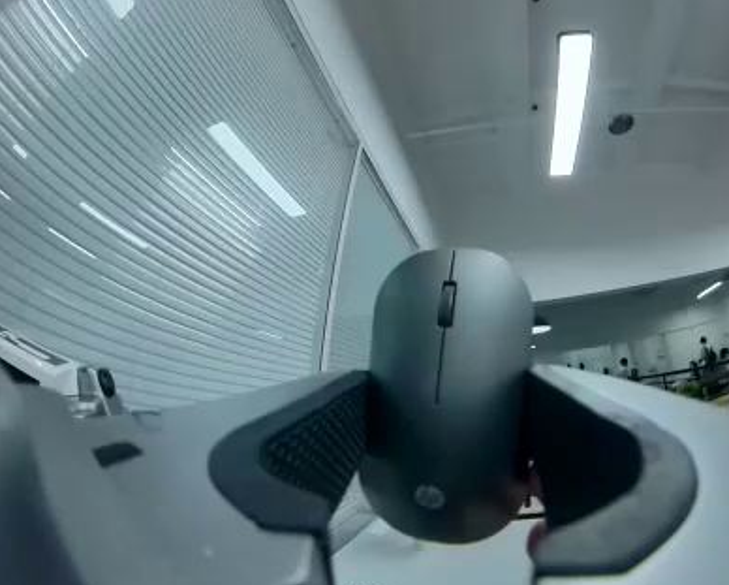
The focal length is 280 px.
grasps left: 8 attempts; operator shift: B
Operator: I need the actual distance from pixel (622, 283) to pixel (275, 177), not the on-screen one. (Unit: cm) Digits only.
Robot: 325.6
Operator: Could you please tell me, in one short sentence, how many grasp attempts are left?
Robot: There are 8 attempts left.
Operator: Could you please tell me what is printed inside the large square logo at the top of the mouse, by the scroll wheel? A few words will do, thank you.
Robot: The logo is round and near the bottom.
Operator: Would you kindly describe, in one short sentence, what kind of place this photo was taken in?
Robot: It was taken indoors, in a room that looks like an office, with bright ceiling lights.
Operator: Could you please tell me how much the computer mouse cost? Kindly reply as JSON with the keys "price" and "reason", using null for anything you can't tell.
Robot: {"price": null, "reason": "The photo does not show what the mouse cost."}
